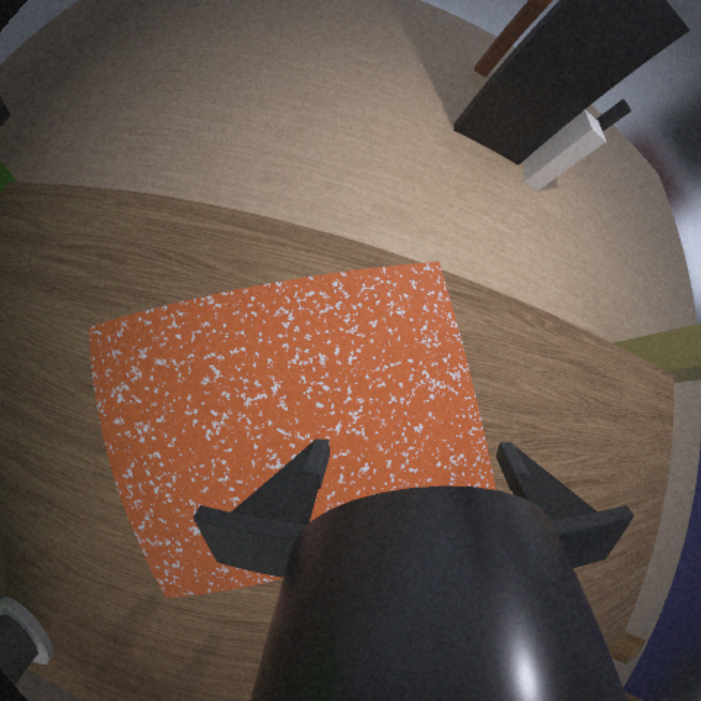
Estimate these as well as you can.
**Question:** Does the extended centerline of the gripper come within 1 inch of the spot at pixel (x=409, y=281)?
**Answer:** No.

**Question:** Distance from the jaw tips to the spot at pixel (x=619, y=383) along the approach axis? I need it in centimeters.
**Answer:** About 26.4 centimeters.

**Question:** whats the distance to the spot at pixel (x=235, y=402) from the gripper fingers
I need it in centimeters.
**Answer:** About 16.6 centimeters.

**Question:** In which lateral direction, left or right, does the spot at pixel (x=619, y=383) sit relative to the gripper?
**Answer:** Right.

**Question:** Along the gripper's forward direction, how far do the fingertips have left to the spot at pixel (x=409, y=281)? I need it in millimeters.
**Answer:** About 196 millimeters.

